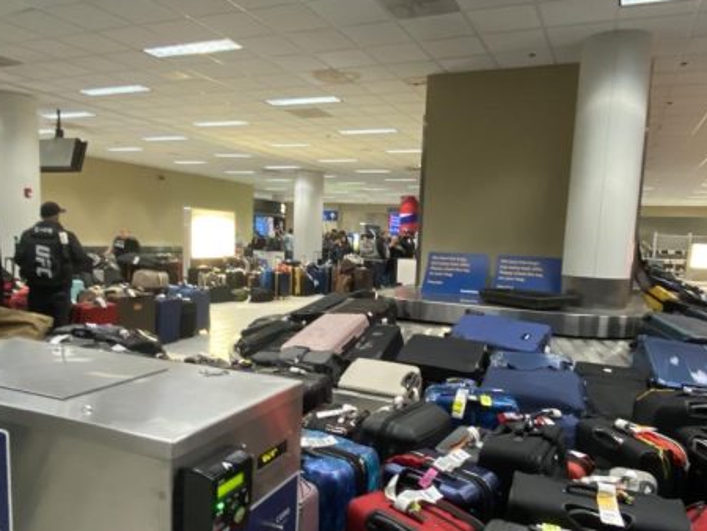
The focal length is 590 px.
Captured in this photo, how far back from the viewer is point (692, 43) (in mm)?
6184

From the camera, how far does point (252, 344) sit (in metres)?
4.53

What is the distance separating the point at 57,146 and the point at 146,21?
17.6 ft

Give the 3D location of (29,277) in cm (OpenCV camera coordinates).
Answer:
(-302, 13, 558)

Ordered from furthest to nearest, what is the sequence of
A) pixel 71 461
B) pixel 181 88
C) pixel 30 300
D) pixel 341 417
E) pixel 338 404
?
pixel 181 88, pixel 30 300, pixel 338 404, pixel 341 417, pixel 71 461

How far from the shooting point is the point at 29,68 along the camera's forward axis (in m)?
8.24

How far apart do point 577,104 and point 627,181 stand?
1.10 meters

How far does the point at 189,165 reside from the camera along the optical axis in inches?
796

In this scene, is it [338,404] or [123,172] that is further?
[123,172]

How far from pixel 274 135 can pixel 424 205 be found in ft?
19.8

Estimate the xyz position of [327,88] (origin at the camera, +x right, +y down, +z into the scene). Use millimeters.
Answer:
(-375, -2520, 8794)

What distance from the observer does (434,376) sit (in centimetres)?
388

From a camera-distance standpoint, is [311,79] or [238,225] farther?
[238,225]

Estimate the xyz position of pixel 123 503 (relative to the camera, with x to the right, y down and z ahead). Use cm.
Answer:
(-31, 32, 78)

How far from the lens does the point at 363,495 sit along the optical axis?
1.99 metres

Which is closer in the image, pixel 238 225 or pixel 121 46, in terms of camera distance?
pixel 121 46

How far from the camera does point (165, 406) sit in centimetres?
90

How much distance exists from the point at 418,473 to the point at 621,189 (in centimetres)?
505

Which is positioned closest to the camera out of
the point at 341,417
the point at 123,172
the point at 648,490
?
the point at 648,490

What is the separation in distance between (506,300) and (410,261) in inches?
186

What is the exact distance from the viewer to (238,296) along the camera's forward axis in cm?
1259

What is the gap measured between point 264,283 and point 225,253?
1.04 meters

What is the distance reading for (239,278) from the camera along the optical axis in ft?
42.7
